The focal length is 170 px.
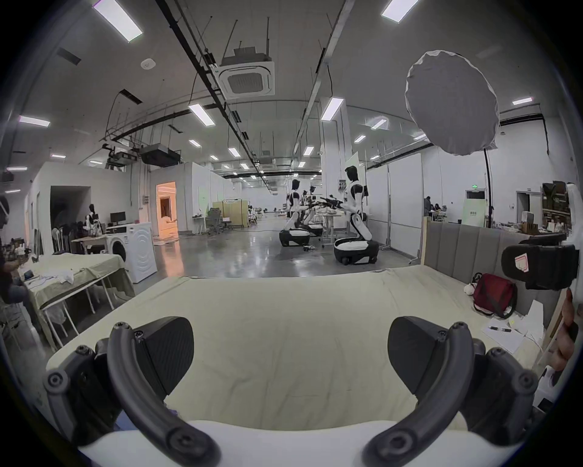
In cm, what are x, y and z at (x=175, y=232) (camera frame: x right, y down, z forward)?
(-501.5, -6.6, 636.2)

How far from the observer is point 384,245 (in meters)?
3.396

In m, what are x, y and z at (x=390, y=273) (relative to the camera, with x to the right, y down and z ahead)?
(0.665, 0.270, 1.033)

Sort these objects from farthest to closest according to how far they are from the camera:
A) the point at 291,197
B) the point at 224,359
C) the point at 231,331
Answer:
the point at 291,197 > the point at 231,331 > the point at 224,359

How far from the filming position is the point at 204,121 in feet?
11.811

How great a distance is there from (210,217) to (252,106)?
476.1 cm

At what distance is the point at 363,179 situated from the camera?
415.0 centimetres

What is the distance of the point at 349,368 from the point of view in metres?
0.375

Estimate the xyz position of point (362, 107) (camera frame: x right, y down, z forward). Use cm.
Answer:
(282.6, -510.6, 536.9)

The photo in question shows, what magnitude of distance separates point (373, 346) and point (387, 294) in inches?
15.81

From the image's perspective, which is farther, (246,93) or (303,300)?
(246,93)

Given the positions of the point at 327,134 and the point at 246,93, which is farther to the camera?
the point at 327,134

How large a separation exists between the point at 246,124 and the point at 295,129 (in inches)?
93.07

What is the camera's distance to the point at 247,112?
5841 millimetres

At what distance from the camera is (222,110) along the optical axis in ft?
11.571

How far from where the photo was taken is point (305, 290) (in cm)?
91.2

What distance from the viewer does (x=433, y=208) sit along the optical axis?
24.618 ft

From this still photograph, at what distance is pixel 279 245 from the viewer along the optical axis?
4239 millimetres

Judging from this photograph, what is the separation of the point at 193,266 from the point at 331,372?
10.069 feet

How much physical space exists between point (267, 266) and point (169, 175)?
6414 millimetres

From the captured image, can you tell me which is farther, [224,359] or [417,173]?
[417,173]

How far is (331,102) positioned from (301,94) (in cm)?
238.0

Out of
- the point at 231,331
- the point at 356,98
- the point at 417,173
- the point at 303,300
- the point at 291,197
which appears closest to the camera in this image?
the point at 231,331
